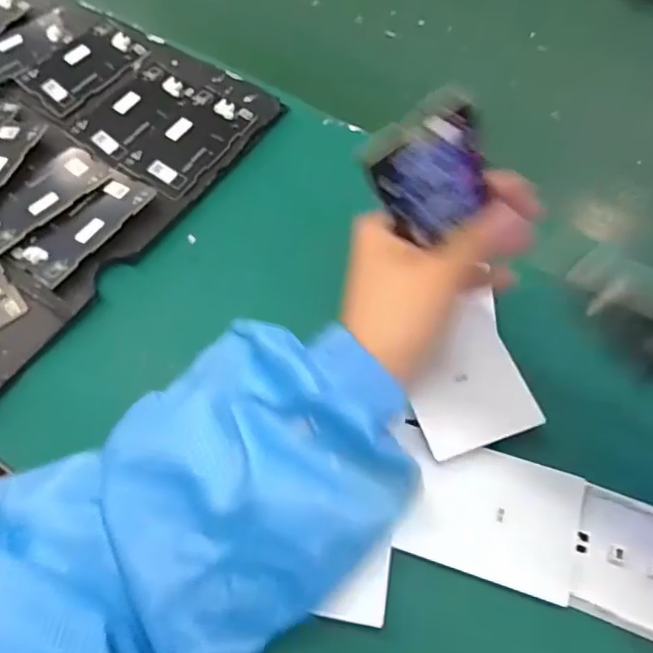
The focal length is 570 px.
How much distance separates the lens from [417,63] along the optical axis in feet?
1.704

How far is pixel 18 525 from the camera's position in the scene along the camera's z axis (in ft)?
0.857

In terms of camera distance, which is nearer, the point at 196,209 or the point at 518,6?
the point at 196,209

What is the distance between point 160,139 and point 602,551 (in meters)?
0.407

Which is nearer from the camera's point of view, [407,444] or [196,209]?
[407,444]

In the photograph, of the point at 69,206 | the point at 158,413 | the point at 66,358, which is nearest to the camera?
the point at 158,413

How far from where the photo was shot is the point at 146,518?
0.256 m

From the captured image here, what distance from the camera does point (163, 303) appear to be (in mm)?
406

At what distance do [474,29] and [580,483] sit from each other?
424 mm

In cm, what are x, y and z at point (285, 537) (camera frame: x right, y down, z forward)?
(-1.8, 9.3, 25.3)

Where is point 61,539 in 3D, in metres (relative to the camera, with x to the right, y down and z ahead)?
(-0.116, 0.093, 0.251)

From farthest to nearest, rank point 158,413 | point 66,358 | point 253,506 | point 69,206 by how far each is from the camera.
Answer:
point 69,206
point 66,358
point 158,413
point 253,506

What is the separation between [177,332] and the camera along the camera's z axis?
1.336 feet

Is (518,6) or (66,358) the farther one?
(518,6)

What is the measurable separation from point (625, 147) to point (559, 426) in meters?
0.242

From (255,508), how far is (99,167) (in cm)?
30.7

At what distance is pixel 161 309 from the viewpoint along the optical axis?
15.95 inches

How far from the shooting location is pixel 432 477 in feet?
1.061

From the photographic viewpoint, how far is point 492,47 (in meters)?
0.517

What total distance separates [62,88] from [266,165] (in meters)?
0.192

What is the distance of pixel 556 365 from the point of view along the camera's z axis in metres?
0.374

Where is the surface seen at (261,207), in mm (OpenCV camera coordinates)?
(-49, -90, 435)

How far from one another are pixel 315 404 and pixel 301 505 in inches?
1.86
